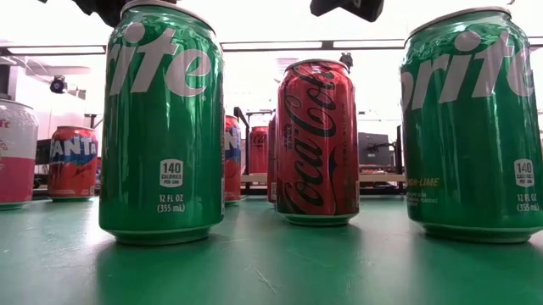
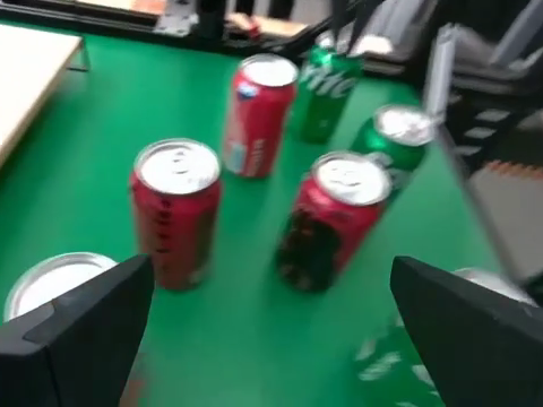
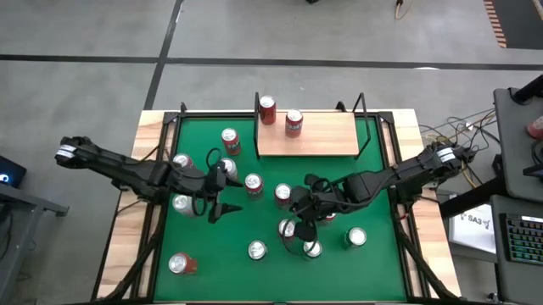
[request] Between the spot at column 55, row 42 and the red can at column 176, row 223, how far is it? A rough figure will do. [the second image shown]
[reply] 38 cm.
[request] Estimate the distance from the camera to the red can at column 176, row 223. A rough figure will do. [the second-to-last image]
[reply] 24 cm.
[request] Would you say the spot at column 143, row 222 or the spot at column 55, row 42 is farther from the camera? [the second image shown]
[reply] The spot at column 55, row 42.
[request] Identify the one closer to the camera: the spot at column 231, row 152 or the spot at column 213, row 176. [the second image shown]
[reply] The spot at column 213, row 176.
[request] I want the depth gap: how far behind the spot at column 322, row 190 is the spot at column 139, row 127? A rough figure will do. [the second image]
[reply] 18 cm.
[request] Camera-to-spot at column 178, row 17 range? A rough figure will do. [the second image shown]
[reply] 62 cm.
